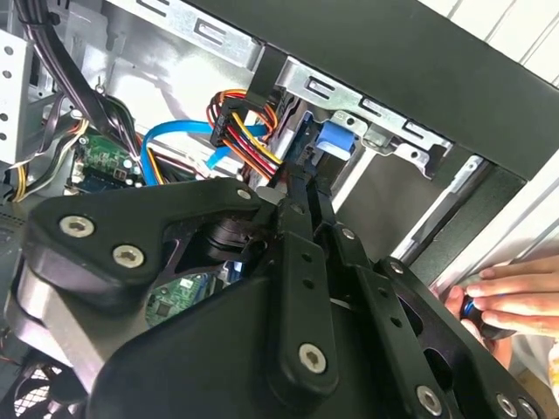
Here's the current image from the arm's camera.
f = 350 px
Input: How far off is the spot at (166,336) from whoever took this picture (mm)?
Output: 62
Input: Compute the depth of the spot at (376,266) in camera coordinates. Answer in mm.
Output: 123
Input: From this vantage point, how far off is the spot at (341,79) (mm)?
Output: 136
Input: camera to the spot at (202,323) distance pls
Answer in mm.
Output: 68
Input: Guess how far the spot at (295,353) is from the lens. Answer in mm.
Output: 62
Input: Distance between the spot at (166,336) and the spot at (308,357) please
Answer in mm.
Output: 26
